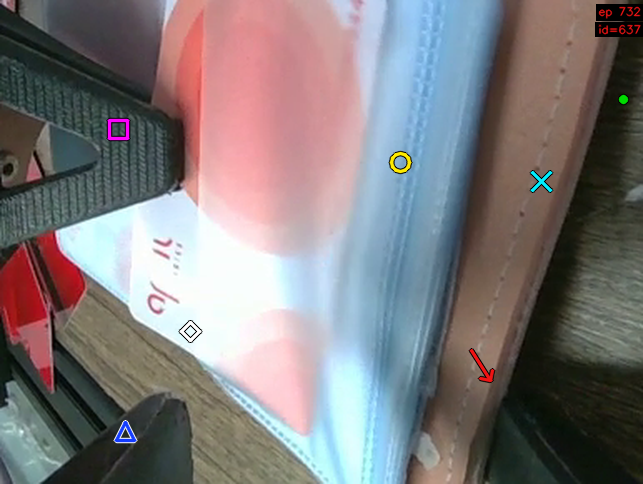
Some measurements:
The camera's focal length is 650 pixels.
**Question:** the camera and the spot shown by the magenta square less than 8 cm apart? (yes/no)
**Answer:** no

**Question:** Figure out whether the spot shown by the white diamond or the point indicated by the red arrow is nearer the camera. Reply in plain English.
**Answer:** It's the point indicated by the red arrow.

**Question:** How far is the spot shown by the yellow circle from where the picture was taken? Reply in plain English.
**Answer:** It's 8.6 cm away.

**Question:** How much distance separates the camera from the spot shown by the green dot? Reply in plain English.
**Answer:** The depth is 7.3 cm.

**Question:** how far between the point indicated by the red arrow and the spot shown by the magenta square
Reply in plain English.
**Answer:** Close to 8.2 cm.

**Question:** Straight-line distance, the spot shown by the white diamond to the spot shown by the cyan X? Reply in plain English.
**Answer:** Estimated: 9.6 cm.

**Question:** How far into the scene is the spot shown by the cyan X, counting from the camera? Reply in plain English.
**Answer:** 7.5 cm, roughly.

